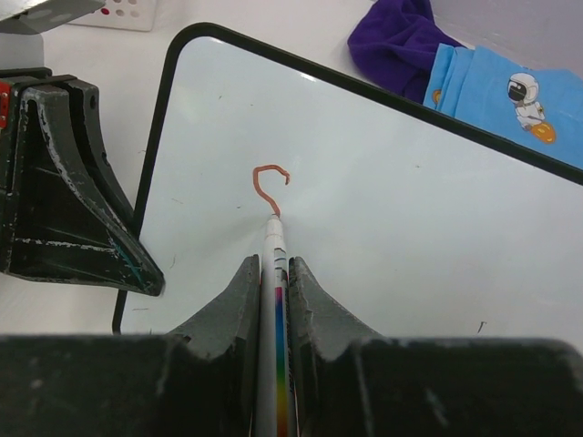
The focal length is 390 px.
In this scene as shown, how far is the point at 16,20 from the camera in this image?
16.9cm

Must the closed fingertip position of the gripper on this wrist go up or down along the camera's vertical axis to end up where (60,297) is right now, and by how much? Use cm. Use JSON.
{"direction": "down", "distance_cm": 4.1}

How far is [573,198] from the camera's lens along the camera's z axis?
0.521 ft

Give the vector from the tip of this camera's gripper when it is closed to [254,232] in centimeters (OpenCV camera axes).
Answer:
(-1.3, -1.0, 5.2)

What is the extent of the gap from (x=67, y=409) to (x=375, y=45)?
0.444 metres

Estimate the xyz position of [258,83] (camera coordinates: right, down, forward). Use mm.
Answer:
(-15, -60, 174)

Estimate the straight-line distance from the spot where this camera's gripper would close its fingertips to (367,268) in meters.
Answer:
0.061

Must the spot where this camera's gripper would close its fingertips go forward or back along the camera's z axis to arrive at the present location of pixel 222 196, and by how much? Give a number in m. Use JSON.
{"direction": "forward", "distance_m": 0.048}

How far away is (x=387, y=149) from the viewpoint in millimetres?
169

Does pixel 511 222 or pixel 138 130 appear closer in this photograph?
pixel 511 222

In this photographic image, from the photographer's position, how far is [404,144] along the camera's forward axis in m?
0.167

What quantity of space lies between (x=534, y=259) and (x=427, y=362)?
0.551 feet

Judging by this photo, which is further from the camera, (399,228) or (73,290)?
(73,290)

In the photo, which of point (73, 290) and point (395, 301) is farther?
point (73, 290)

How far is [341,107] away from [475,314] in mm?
117

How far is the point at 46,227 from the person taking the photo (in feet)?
0.670

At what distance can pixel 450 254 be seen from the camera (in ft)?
0.592

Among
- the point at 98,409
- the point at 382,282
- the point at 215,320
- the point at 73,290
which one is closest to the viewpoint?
the point at 98,409

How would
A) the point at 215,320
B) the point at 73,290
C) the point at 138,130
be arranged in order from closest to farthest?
the point at 215,320 < the point at 73,290 < the point at 138,130

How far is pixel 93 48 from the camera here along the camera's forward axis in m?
0.403

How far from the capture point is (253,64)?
17.2cm

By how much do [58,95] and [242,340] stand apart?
0.167 m

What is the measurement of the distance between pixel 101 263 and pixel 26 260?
3.7 centimetres

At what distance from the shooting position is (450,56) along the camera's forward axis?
0.410m

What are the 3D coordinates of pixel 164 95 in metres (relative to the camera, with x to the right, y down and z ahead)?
(-0.060, -0.059, 0.185)

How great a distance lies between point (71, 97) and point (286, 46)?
0.309m

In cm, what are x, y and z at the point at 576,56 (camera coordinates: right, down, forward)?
(35.8, -20.4, 50.3)
